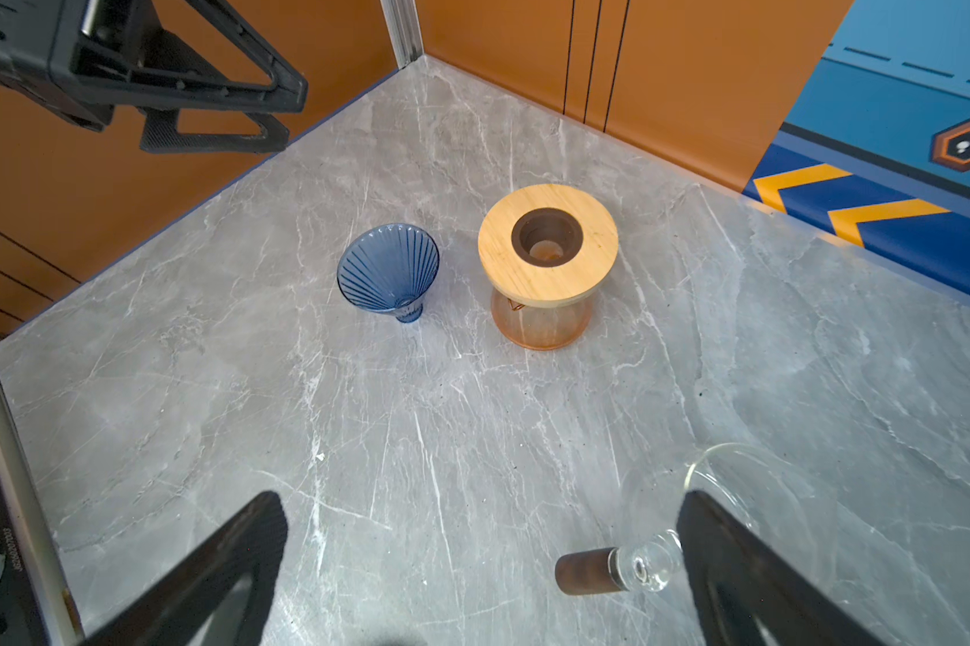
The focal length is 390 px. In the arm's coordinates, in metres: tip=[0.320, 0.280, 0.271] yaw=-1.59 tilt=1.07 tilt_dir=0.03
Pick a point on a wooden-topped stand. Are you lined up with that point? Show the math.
Wooden-topped stand: at (548, 241)
Going straight down, the gripper lands at: (512, 554)
Gap right in the picture ≈ 0.045 m
Gap up in the picture ≈ 0.221 m
Picture right, in the arm's axes = (cos(yaw), sin(yaw)) = (cos(-1.59), sin(-1.59)) = (-0.019, -1.000)
Picture up, in the arm's axes = (-sin(yaw), cos(yaw)) = (1.000, -0.019)
Move = gap right * picture right + gap up * picture up = 0.045 * (-0.019, -1.000) + 0.221 * (1.000, -0.019) = (0.220, -0.049) m
New position = tip + move = (0.320, 0.280) + (0.220, -0.049) = (0.540, 0.231) m
Length of the move = sqrt(0.220^2 + (-0.049)^2) = 0.225 m
Lined up (within 0.02 m)? 0.225 >= 0.02, so no
